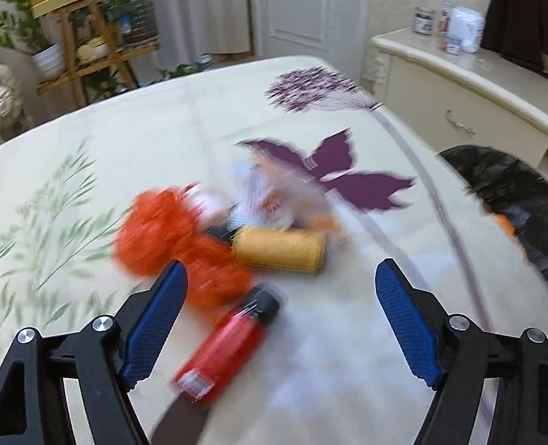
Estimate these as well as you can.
Please report the distance between the lens and the surface at (232, 98). Measure in cm. -> Its depth is about 31.2 centimeters.
What's the length of the vector from the surface at (170, 42) to the surface at (114, 345) (cm)? -> Straight line: 200.3 centimeters.
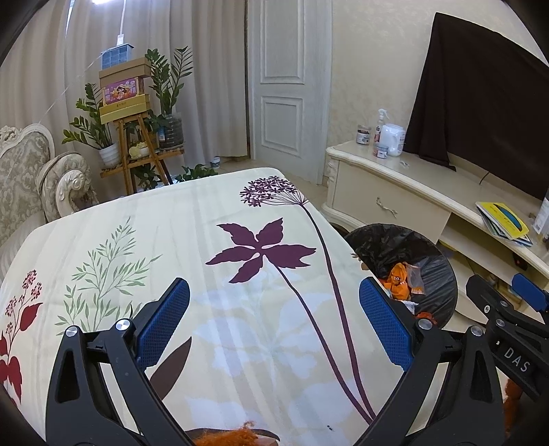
Please report the distance between the lens and the surface at (369, 111). Measure in cm. -> Its depth is about 122.8 centimeters.
What's the length of the vector from the surface at (229, 327) to the surface at (305, 261) (cm)? -> Straight line: 12.1 centimeters.
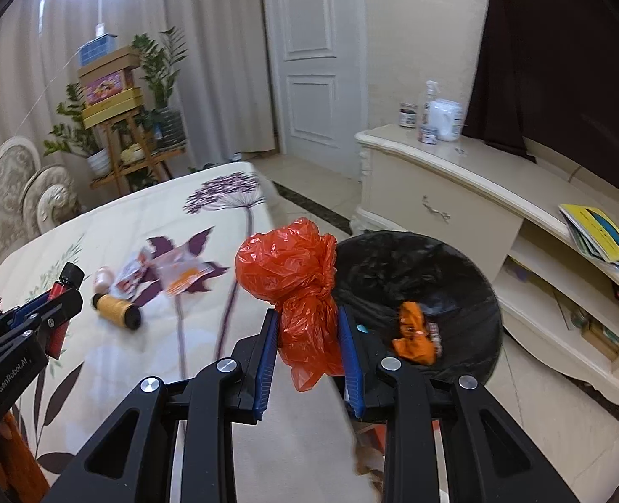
Please report the distance between the lens and the surface at (306, 287). Measure in cm. -> Its depth is about 11.8 centimeters.
What's the length of the vector from the surface at (299, 226) to the surface at (205, 339) (cm)? -> Straight line: 12.1 centimeters.
